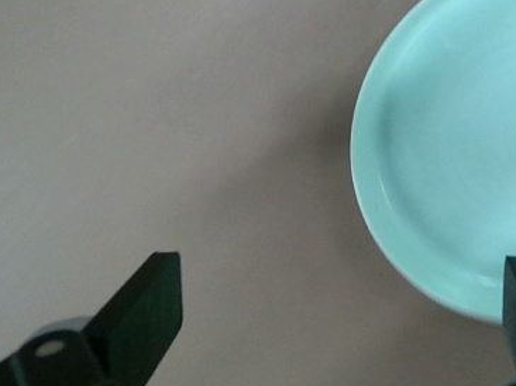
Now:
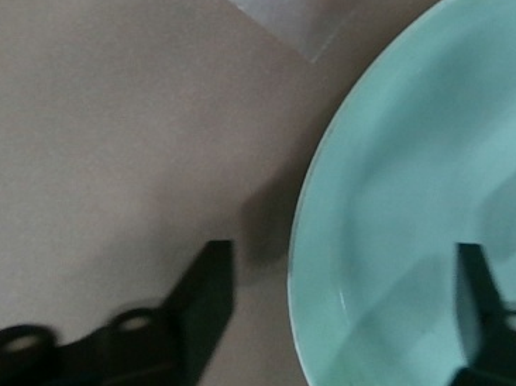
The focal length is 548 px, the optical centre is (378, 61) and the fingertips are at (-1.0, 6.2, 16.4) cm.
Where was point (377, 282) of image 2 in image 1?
[400, 149]
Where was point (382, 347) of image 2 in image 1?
[397, 188]
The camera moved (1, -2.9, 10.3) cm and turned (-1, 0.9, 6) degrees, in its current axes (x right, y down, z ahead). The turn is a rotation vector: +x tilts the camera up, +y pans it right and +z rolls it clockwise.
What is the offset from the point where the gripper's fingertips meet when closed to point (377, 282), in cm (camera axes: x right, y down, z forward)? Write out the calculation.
Match in image 1: (400, 149)
Lens distortion: small
Without the rotation = (400, 149) rotated by (1, -0.9, -6) degrees = (400, 137)
Shift in y = 137 − 282 = -145 px
Pixels from centre = 137 − 61 = 76 px
Depth = (focal length × move down − pixels from centre × move ahead) / shift = (548 × (-2.9) − 76 × 10.3) / (-145) = (-1589.2 − 782.8) / (-145) = -2372 / (-145) = 16.4 cm
Right of the camera = (x − centre x) × depth / focal length = (377 − 378) × 16.4 / 548 = 0.0 cm
Down from the camera = (y − centre y) × depth / focal length = (282 − 61) × 16.4 / 548 = 6.6 cm
Offset = (right, down, depth) − fingertips = (0.0, 6.6, 16.4) − (-1.0, 6.2, 16.4) = (1.0, 0.4, 0.0) cm
Between the fingers? yes
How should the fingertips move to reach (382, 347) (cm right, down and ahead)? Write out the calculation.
Match in image 1: (397, 188)
Lens distortion: small
Without the rotation = (397, 188) rotated by (1, -0.9, -6) degrees = (401, 176)
Shift in y = 176 − 347 = -171 px
Pixels from centre = 176 − 61 = 115 px
Depth = (focal length × move down − pixels from centre × move ahead) / shift = (548 × (-2.9) − 115 × 10.3) / (-171) = (-1589.2 − 1184.5) / (-171) = -2773.7 / (-171) = 16.2 cm
Right of the camera = (x − centre x) × depth / focal length = (382 − 378) × 16.2 / 548 = 0.1 cm
Down from the camera = (y − centre y) × depth / focal length = (347 − 61) × 16.2 / 548 = 8.5 cm
Offset = (right, down, depth) − fingertips = (0.1, 8.5, 16.2) − (-1.0, 6.2, 16.4) = (1.1, 2.3, -0.2) cm
Between the fingers? no
